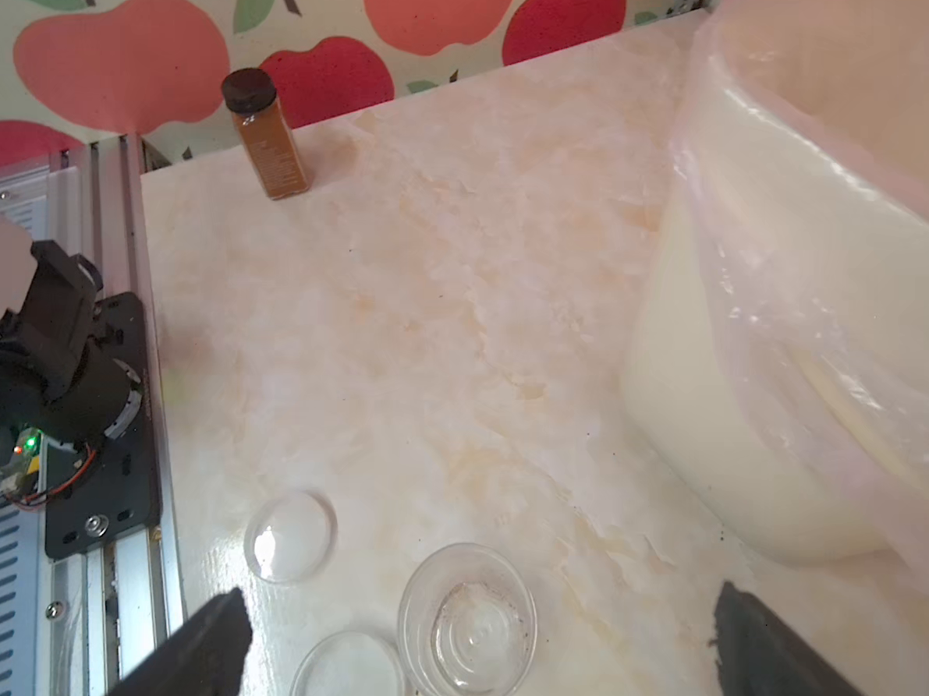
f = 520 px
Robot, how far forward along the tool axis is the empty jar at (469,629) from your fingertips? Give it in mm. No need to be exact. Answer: 156
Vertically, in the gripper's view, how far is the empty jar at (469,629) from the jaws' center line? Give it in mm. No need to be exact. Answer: down: 221
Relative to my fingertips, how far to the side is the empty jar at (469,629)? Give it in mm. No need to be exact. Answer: left: 8
